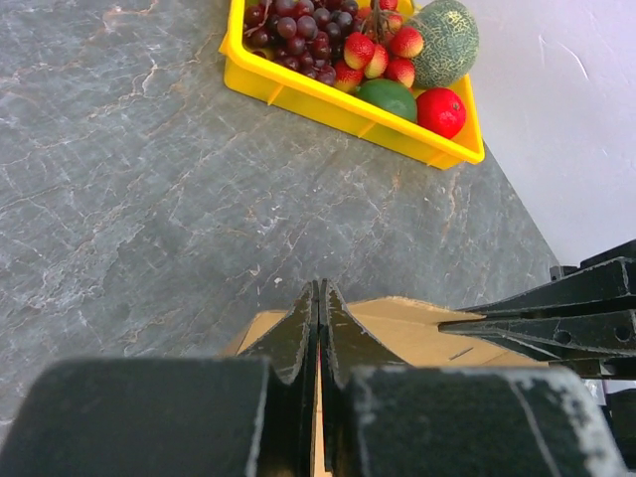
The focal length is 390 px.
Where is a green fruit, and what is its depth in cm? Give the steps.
Location: (390, 94)
Edges: (364, 84), (416, 107)
Span in pixels = sqrt((416 - 364)**2 + (107 - 84)**2) = 57 px
True span ~ 7.1 cm
Distance = focal length * true span / span in pixels = 390 * 7.1 / 57 = 48.6 cm
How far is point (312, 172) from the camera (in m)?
0.446
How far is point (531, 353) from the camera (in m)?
0.268
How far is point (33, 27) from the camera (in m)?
0.327
